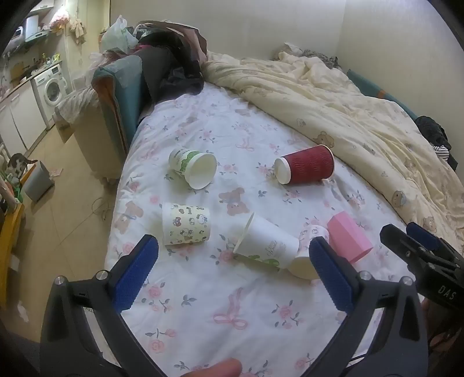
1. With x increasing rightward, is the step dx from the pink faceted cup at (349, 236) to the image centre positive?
No.
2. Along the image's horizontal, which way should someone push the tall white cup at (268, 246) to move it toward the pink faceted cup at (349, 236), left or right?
Right.
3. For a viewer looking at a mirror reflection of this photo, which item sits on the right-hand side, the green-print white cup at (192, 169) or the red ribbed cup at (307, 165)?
The green-print white cup.
